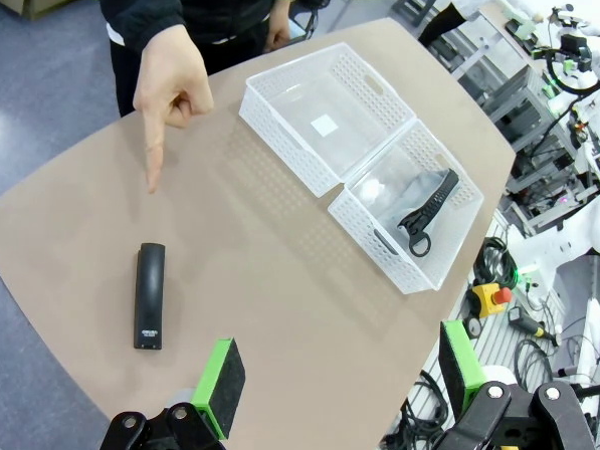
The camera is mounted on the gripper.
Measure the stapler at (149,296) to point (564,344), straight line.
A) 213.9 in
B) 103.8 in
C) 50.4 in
C)
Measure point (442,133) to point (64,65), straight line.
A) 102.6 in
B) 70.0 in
B)
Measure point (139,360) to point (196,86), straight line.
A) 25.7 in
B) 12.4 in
B)
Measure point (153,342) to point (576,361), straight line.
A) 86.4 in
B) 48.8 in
B)
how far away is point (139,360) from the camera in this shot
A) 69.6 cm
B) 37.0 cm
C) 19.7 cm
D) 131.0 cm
B)
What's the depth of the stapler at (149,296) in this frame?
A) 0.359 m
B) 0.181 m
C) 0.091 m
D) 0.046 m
A)
